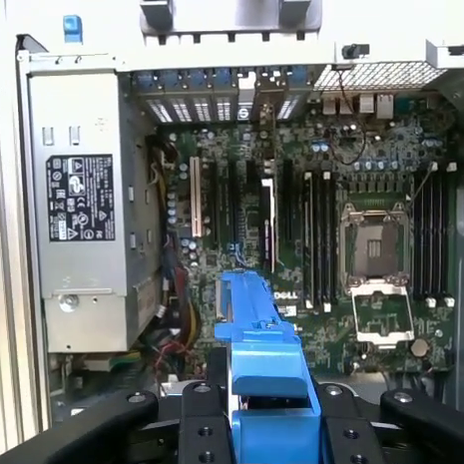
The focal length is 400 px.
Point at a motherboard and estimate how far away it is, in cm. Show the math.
Pixel: (332, 202)
Endpoints: (306, 111), (317, 373)
Span in the image = √((317 − 306)² + (373 − 111)²) = 262 px
Physical span ≈ 29.5 cm
Depth = focal length × physical span ÷ span in the image = 400 × 29.5 ÷ 262 = 45.0 cm
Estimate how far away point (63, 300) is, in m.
0.303
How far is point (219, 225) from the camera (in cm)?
44.3
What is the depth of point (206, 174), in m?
0.438
